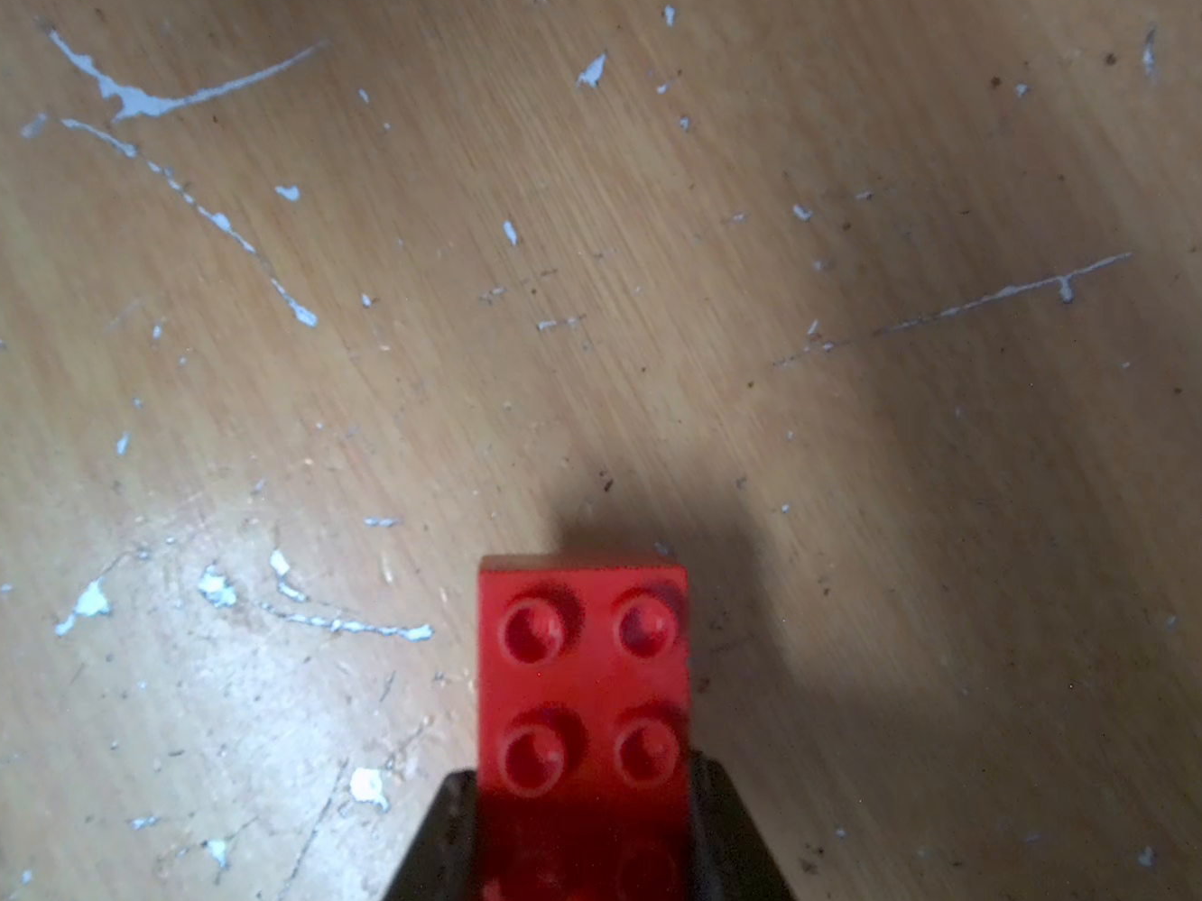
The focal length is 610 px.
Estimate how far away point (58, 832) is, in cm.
12.2
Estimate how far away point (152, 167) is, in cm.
12.7
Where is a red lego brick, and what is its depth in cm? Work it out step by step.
Location: (583, 633)
Edges: (478, 780), (688, 780)
Size in pixels = 688 - 478 = 210 px
Actual size ~ 2.9 cm
Depth = focal length * actual size / size in pixels = 610 * 2.9 / 210 = 8.4 cm
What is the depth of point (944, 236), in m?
0.131
